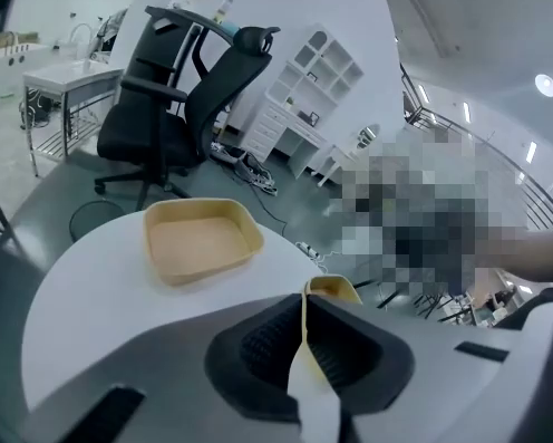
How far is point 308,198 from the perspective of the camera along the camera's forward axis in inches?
88.78

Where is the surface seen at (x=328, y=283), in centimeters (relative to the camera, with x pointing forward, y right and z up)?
(29.2, 9.3, -11.7)

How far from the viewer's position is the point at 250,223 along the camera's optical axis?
0.29 meters

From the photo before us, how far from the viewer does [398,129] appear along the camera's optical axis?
2.65 m

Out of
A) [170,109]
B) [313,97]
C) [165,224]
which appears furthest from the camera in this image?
[313,97]

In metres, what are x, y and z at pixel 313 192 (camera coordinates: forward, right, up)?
(2.509, 0.567, 0.447)

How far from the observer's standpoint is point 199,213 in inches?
10.77

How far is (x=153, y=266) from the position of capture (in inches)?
7.03

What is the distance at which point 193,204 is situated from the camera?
10.07 inches

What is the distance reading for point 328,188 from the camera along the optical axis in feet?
10.02

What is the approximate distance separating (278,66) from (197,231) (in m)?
2.42

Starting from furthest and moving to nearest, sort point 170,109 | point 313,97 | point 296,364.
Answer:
point 313,97 > point 170,109 > point 296,364

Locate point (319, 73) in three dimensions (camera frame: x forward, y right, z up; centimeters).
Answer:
(177.9, 51.9, 202.5)

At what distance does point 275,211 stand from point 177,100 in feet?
4.10

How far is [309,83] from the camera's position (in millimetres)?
1882

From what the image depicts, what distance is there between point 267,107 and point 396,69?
2364mm

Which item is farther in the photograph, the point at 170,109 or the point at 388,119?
the point at 388,119

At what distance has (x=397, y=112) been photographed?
2.35m

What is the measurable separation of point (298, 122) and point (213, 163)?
112.2 cm

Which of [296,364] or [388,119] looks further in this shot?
[388,119]

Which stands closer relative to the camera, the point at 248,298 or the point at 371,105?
the point at 248,298

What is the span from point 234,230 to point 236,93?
0.64 m

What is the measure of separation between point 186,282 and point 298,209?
68.64 inches
